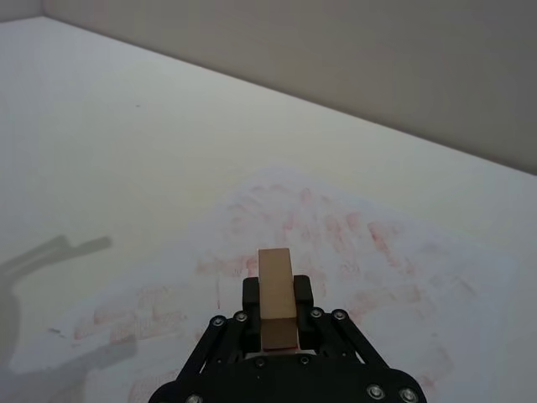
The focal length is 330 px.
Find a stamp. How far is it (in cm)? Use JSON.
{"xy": [276, 295], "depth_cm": 16.0}
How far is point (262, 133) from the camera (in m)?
0.353
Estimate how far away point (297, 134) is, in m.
0.354
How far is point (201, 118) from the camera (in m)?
0.369
